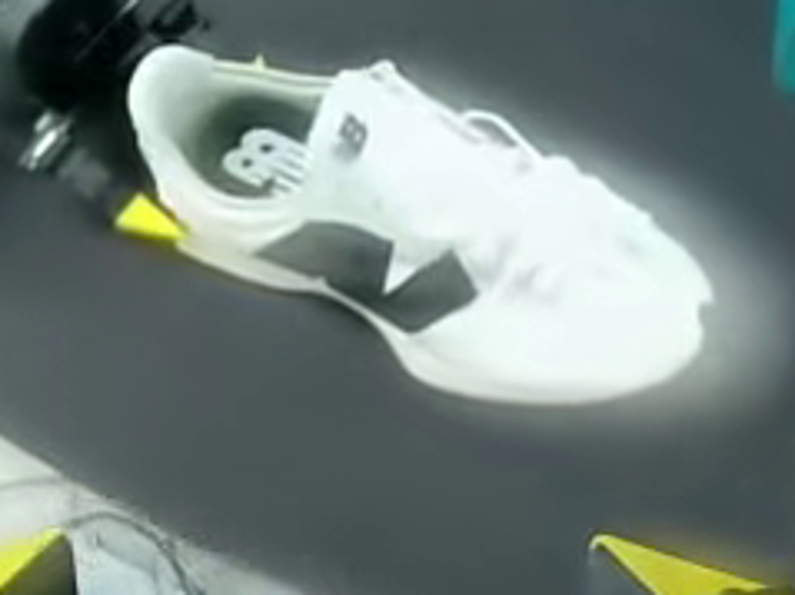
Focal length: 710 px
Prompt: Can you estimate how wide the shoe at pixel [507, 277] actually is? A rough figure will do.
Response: 10 centimetres.

